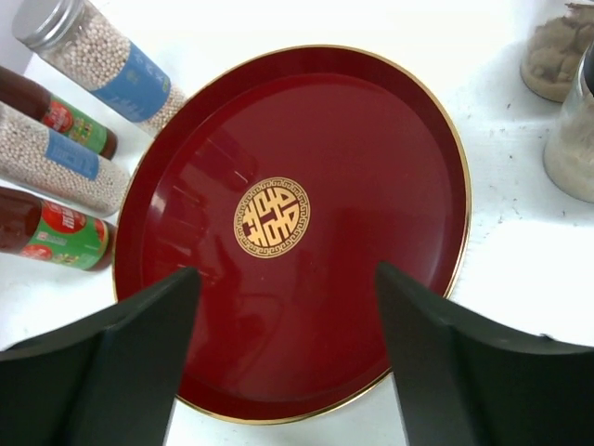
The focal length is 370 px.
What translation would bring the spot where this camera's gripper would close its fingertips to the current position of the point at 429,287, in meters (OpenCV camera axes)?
(0.088, 0.020, 0.082)

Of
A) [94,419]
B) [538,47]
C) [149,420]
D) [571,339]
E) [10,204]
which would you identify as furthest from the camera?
[10,204]

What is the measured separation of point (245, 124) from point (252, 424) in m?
0.250

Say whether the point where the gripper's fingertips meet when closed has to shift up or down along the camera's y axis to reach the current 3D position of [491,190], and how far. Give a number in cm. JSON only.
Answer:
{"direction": "up", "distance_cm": 4.3}

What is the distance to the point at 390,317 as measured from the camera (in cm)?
12.4

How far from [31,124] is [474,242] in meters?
0.359

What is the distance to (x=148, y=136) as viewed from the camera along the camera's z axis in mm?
402

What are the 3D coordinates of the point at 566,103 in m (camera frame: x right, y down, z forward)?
(0.135, -0.062, 0.182)

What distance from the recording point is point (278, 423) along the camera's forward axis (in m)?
0.227

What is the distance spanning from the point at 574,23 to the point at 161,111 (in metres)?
0.318

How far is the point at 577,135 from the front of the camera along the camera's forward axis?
179 mm

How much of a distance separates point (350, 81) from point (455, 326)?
0.889ft

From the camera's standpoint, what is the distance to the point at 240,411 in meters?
0.248

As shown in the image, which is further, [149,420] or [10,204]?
[10,204]

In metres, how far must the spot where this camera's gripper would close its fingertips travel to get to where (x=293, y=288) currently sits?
0.128

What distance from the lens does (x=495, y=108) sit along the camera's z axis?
0.258 metres

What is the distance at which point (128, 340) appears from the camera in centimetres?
8.7

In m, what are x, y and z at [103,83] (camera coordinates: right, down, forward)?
(-0.163, -0.120, 0.302)

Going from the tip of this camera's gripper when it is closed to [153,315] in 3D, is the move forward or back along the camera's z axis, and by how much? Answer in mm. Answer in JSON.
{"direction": "back", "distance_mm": 48}

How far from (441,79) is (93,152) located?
1.067 ft

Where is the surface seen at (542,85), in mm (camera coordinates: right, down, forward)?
(162, -93, 239)

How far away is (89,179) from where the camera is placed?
34.8 cm

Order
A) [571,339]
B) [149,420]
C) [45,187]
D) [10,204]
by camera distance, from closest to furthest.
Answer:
[149,420] → [571,339] → [10,204] → [45,187]

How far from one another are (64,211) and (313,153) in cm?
22.6

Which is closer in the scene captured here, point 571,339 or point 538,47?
point 571,339

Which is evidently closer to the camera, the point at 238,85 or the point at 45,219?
the point at 45,219

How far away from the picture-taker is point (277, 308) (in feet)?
0.900
